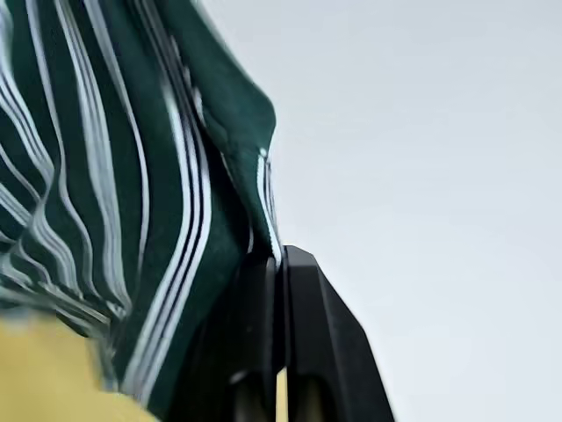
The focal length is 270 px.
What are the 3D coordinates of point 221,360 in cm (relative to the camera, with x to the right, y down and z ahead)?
(-1.3, 2.9, 5.7)

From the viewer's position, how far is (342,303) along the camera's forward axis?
0.067m

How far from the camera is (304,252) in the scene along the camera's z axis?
3.27 inches

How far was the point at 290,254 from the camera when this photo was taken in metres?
0.081

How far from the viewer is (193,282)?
0.096 m

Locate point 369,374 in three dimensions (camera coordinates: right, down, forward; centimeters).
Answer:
(1.8, 3.0, 5.5)

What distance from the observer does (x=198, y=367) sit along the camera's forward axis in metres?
0.058

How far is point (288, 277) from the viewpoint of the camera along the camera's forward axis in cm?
7.3

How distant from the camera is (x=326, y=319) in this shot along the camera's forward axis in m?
0.062

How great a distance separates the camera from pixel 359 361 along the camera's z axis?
0.057 meters

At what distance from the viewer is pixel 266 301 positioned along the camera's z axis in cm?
6.6

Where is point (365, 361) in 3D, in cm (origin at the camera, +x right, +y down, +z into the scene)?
(1.8, 2.8, 5.7)
